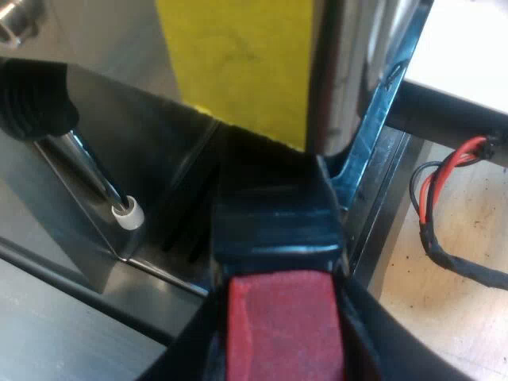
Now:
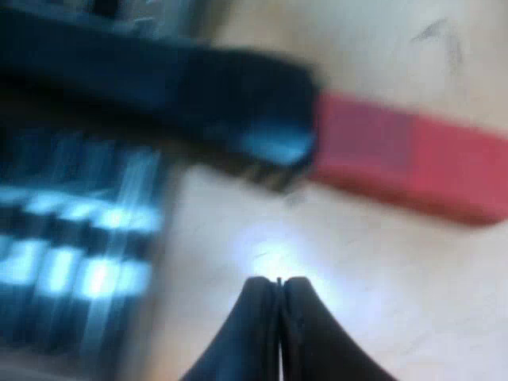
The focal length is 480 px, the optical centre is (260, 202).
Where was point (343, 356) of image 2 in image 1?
on the gripper
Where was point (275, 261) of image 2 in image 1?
[483, 300]
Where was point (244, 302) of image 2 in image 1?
on the gripper
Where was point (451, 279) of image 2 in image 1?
out of view
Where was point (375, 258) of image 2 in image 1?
out of view
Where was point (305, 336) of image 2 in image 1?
on the gripper
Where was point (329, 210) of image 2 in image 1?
out of view
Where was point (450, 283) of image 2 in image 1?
out of view
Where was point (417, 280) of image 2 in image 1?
out of view
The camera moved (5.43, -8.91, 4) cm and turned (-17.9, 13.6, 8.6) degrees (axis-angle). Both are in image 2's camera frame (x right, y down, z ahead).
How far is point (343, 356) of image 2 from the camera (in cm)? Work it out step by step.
Match in image 1: it moves with the camera, so can't triangulate
Estimated depth ≈ 8.0 cm
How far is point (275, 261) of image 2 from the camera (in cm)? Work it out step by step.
Match in image 1: (483, 300)
Lens distortion: small
Corrected for the turn = (483, 300) rotated by (17.9, -13.6, -8.6) degrees = (355, 123)
Disparity in y = 123 − 261 = -138 px
Pixels from centre = 123 − 202 = -79 px
Depth = (focal length × move down − pixels from centre × move ahead) ÷ disparity = (480 × (-8.91) − (-79) × 4) ÷ (-138) = (-4276.8 − (-316)) ÷ (-138) = -3960.8 ÷ (-138) = 28.7 cm
